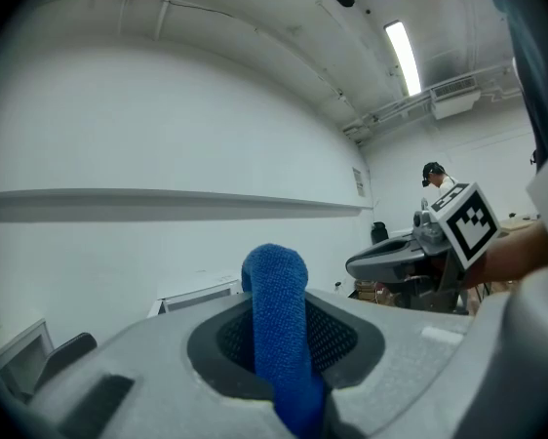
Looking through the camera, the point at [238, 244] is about 1.15 metres away.
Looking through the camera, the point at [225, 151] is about 1.03 metres away.
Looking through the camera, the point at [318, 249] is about 1.69 metres away.
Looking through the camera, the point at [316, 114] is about 2.02 metres away.
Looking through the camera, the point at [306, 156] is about 1.62 metres away.
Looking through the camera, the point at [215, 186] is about 0.95 metres away.
